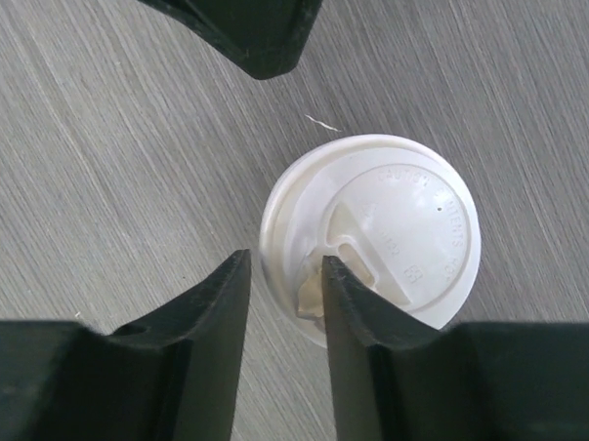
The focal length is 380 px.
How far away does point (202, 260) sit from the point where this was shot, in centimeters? 25.2 centimeters
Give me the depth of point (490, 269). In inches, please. 10.9 inches
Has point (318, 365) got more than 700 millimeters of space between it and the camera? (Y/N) N
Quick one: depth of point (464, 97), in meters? 0.262 meters
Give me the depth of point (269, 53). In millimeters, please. 88 millimeters
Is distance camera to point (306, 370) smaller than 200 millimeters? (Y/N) N
